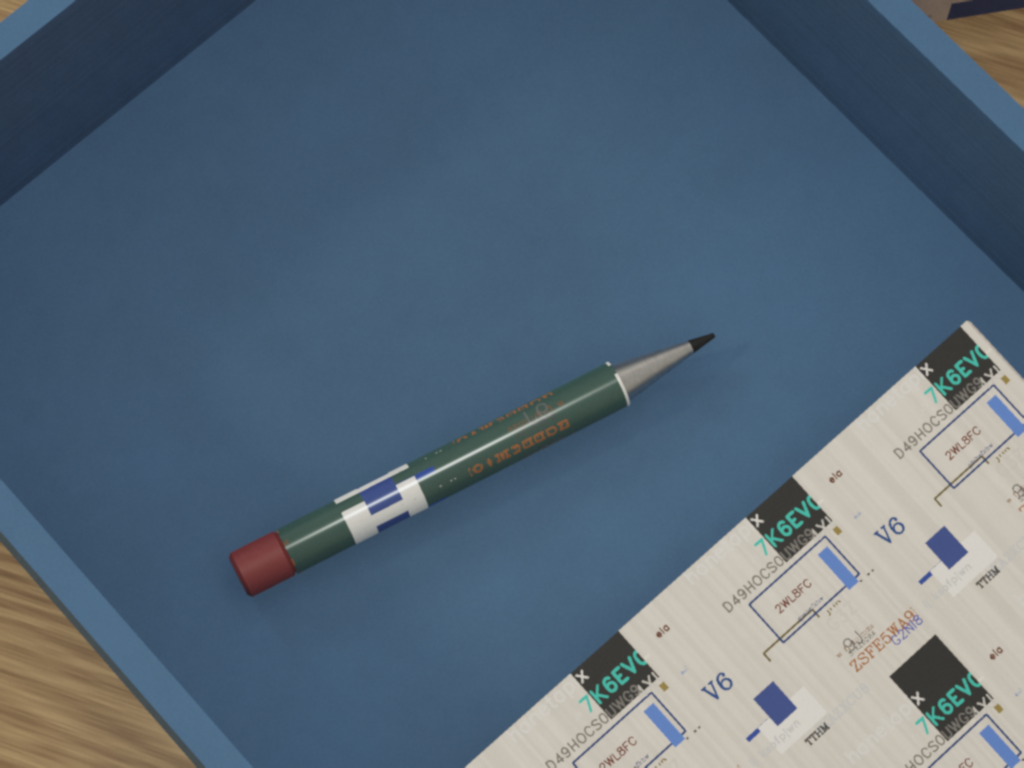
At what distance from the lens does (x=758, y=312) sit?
0.771 m

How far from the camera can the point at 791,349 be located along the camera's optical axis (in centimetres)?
76.7

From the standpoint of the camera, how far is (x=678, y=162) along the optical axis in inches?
30.88

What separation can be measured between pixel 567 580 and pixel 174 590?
0.104 metres

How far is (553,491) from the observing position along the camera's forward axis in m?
0.756

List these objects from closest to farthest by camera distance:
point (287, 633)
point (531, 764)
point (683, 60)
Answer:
point (531, 764), point (287, 633), point (683, 60)

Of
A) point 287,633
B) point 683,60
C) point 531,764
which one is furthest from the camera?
point 683,60

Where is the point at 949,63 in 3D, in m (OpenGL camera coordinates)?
(0.111, 0.081, -0.714)

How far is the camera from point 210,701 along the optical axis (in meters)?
0.740

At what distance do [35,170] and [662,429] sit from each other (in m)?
0.188

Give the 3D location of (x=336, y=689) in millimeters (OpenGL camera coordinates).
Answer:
(-46, -80, -741)

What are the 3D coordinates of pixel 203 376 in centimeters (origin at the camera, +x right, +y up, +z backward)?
(-8.4, 0.2, -76.8)

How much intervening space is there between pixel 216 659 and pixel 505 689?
0.251 feet

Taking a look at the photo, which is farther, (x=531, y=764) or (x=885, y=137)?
(x=885, y=137)

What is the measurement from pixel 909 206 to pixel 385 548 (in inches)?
6.81

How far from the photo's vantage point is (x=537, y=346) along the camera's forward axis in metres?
0.769

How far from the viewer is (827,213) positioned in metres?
0.779

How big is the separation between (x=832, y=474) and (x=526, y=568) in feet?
0.358

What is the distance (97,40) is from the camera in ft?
2.459

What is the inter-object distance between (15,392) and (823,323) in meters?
0.220

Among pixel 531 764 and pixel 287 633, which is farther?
pixel 287 633

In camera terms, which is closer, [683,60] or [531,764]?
[531,764]

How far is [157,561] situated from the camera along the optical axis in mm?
752
